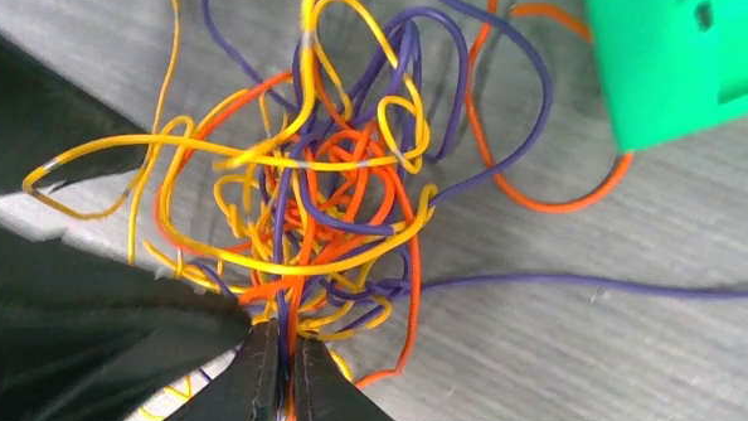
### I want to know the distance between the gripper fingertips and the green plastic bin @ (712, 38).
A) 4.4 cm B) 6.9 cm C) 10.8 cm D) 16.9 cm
C

